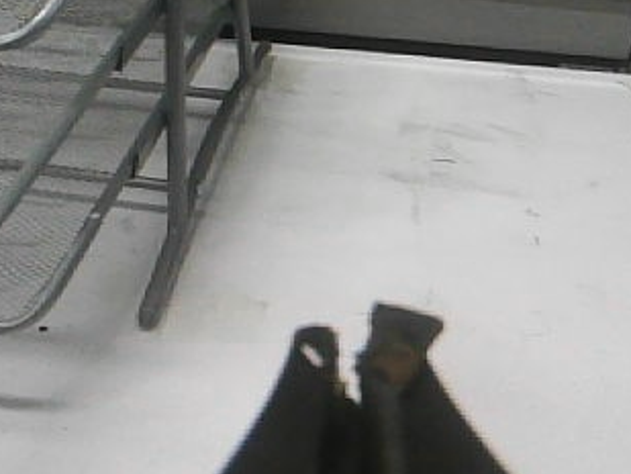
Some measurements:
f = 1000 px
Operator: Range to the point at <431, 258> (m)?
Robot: About 0.53 m
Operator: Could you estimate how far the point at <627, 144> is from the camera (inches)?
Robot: About 24 in
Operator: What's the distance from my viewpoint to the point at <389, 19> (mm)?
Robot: About 694 mm
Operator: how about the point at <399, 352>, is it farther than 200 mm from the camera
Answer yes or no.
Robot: No
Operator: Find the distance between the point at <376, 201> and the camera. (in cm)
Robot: About 57 cm
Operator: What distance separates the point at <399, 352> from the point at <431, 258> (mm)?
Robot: About 428 mm
